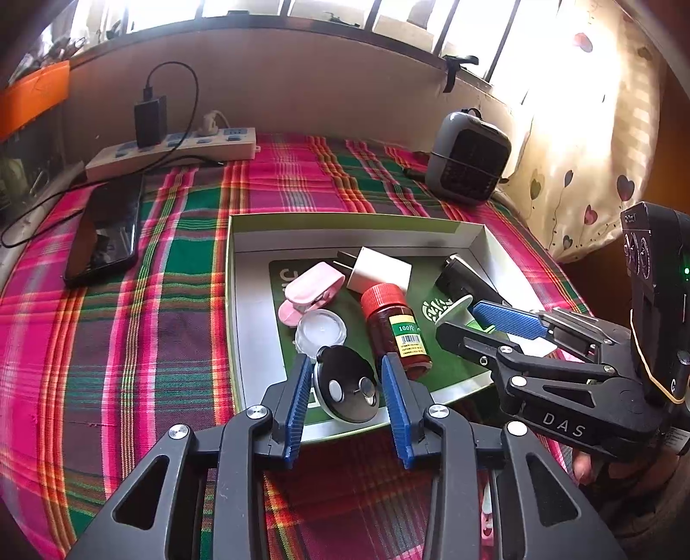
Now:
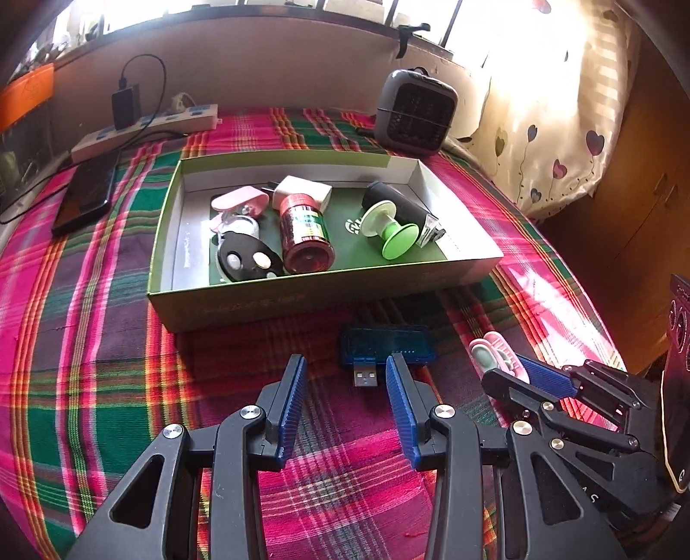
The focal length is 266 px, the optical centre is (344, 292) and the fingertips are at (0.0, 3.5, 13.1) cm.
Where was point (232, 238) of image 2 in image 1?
[329, 357]
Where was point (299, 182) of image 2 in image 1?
[377, 258]
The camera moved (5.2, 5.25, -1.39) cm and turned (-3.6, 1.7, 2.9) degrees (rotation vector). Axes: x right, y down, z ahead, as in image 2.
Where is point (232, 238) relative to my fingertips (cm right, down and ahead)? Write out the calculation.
Match in image 1: (329, 357)
Lens distortion: small
Corrected for the turn = (329, 357) rotated by (3.6, -1.7, -2.9) degrees = (324, 341)
Parallax in y = 341 - 238 = 103 px
Pixels from centre = 341 - 292 = 49 px
Depth = (focal length × move down - pixels from centre × move ahead) / parallax = (266 × 5.25 - 49 × (-1.39)) / 103 = (1396.5 - (-68.11)) / 103 = 1464.61 / 103 = 14.2 cm
Right of the camera ≈ -6.5 cm
Down from the camera ≈ -3.2 cm
From the fingertips = (right, down, depth) - fingertips = (-6.5, -3.2, 14.2) - (0.0, 3.5, 13.1) = (-6.5, -6.7, 1.1) cm
Between the fingers? no
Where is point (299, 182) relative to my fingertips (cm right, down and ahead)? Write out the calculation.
Match in image 1: (377, 258)
Lens distortion: small
Corrected for the turn = (377, 258) rotated by (3.6, -1.7, -2.9) degrees = (367, 240)
Parallax in x = 367 - 299 = 68 px
Pixels from centre = 367 - 344 = 23 px
Depth = (focal length × move right - pixels from centre × move ahead) / parallax = (266 × 5.2 - 23 × (-1.39)) / 68 = (1383.2 - (-31.97)) / 68 = 1415.17 / 68 = 20.8 cm
Right of the camera ≈ -3.7 cm
Down from the camera ≈ -9.3 cm
From the fingertips = (right, down, depth) - fingertips = (-3.7, -9.3, 20.8) - (0.0, 3.5, 13.1) = (-3.7, -12.8, 7.7) cm
Between the fingers? no
